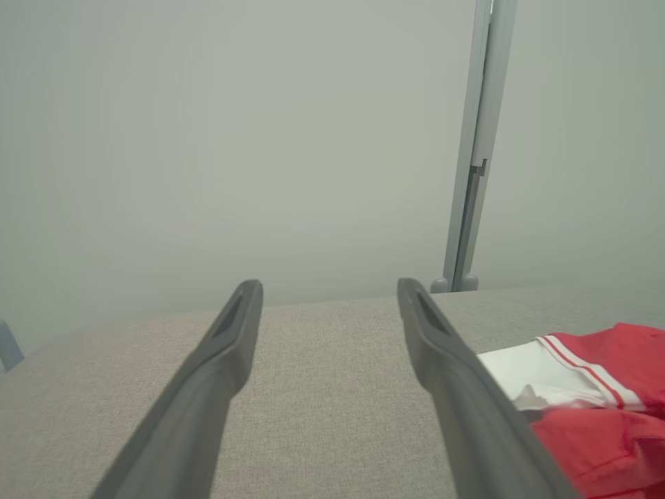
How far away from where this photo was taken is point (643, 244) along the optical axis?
81.0cm

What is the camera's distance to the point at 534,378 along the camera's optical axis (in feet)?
0.970

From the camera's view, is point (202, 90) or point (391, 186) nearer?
point (202, 90)

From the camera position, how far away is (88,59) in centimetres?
54.3

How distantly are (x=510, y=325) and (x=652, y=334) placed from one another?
0.130 m

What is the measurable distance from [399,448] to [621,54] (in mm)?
830

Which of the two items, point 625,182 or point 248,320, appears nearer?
point 248,320

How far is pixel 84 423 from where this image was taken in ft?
0.916

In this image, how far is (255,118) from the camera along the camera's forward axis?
2.003 feet

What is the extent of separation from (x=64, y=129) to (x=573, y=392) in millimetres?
771

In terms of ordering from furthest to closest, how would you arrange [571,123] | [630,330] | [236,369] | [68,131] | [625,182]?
1. [625,182]
2. [571,123]
3. [68,131]
4. [630,330]
5. [236,369]

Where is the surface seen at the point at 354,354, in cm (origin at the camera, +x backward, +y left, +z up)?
(-34.6, -2.2, -10.9)

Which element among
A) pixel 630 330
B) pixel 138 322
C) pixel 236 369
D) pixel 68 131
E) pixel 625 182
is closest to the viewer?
pixel 236 369

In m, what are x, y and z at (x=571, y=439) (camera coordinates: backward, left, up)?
(-0.188, -0.141, -0.112)

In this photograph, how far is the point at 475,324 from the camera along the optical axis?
1.283 ft

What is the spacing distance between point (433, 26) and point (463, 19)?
0.053m

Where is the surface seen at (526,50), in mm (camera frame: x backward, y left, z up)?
(-623, -356, 366)

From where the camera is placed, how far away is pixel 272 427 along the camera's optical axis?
0.264 meters

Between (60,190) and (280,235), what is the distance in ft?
1.316

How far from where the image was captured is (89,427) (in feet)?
0.895

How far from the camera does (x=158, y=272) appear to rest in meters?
0.690

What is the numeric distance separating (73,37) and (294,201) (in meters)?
0.434
